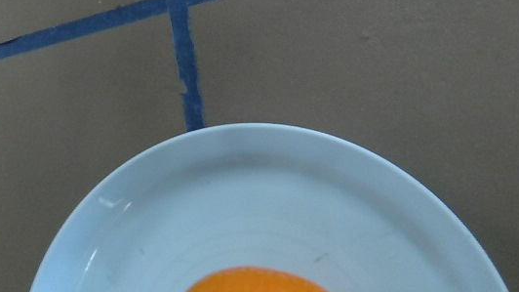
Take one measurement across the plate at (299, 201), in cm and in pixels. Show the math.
True size ~ 16.5 cm
Edges: (50, 247), (480, 247)
Size in pixels = 480 - 50 = 430 px
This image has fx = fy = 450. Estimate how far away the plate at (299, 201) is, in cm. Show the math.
Depth = focal length * true size / size in pixels = 450 * 16.5 / 430 = 17.3 cm
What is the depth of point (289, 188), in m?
0.185
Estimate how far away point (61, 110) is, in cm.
22.6
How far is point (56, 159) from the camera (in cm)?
22.2
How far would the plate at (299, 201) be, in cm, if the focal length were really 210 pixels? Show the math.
Depth = focal length * true size / size in pixels = 210 * 16.5 / 430 = 8.1 cm
